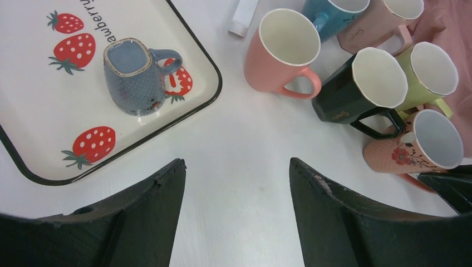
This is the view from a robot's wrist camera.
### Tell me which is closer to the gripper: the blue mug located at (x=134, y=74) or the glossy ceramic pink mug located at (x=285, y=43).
the blue mug

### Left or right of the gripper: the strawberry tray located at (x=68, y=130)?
left

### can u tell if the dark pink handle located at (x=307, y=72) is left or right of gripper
right

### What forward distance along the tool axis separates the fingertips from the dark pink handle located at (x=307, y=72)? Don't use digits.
seventeen centimetres

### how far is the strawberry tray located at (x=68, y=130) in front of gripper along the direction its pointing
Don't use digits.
eleven centimetres

